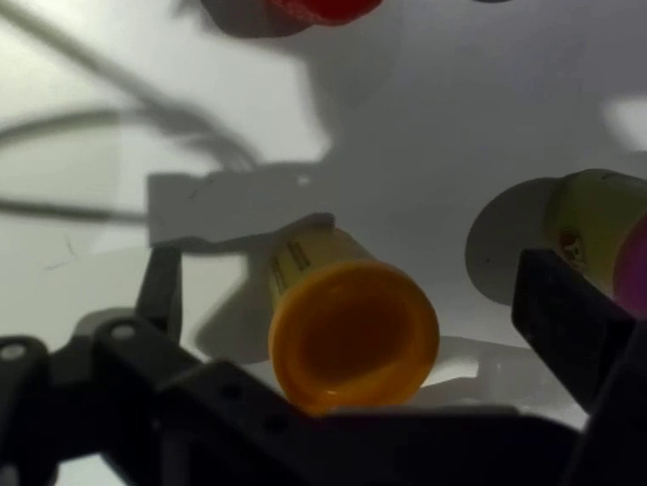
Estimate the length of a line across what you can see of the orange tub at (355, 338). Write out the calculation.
Actual size ≈ 4.9 cm
Edge pixels: (271, 319), (437, 319)
Size in pixels = 437 − 271 = 166 px
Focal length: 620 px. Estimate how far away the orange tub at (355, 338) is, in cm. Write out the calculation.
Depth = focal length × actual size ÷ size in pixels = 620 × 4.9 ÷ 166 = 18.3 cm
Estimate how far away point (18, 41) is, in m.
0.205
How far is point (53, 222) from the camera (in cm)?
22.3
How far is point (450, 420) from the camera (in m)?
0.094
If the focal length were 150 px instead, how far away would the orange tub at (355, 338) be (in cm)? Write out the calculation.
Depth = focal length × actual size ÷ size in pixels = 150 × 4.9 ÷ 166 = 4.4 cm
